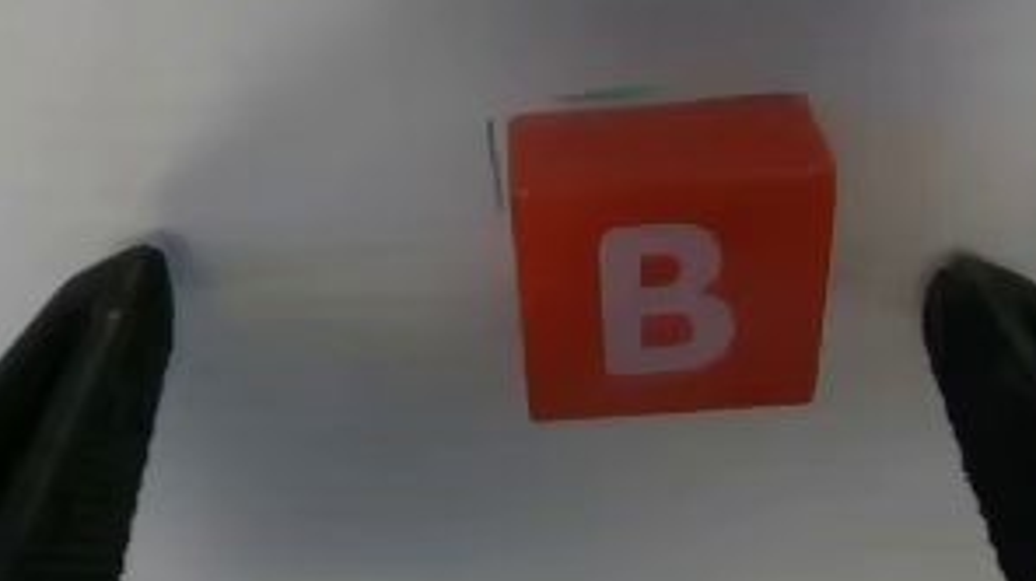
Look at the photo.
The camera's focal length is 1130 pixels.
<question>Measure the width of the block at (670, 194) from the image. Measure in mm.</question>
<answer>29 millimeters wide.</answer>
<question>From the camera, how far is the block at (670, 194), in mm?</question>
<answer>103 millimeters or so.</answer>
